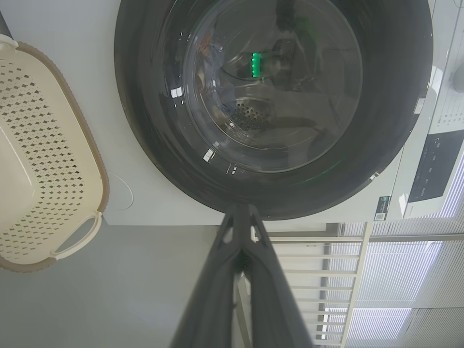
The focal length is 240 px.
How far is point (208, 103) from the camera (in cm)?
43.6
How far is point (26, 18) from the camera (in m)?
0.359
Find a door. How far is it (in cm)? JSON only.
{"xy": [272, 193], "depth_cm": 45.7}
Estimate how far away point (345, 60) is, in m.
0.364
